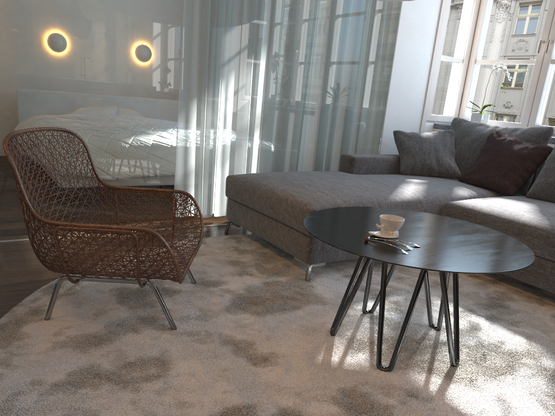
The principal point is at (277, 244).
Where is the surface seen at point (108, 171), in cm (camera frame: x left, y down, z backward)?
(104, -44, -293)

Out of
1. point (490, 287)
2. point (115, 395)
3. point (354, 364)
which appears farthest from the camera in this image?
point (490, 287)

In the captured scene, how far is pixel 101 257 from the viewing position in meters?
2.09

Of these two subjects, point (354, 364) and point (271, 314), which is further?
point (271, 314)

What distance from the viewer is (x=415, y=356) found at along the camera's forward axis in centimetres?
186

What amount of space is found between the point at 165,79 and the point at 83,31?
0.51m

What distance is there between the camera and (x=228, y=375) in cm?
163

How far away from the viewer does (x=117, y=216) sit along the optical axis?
92.3 inches

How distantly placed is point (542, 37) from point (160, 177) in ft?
10.4

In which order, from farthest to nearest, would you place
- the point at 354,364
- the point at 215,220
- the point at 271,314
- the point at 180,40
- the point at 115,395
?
the point at 215,220 → the point at 180,40 → the point at 271,314 → the point at 354,364 → the point at 115,395

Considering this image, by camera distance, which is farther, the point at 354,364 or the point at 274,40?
the point at 274,40

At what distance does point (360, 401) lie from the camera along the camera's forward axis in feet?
5.11

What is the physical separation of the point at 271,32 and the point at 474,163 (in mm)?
1718

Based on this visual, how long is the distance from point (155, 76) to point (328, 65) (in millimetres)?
1327

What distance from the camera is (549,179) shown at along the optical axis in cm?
301

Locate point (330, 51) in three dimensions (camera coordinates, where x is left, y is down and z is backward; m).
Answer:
(-0.39, -1.42, -3.54)

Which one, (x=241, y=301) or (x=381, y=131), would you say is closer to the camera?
(x=241, y=301)

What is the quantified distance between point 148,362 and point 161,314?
37 cm

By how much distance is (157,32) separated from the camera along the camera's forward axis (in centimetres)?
285

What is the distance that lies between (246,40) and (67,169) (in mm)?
1595

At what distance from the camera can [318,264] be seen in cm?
256

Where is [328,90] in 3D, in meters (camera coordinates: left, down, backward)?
(-0.38, -1.17, -3.63)

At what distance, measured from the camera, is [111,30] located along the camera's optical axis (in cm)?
271
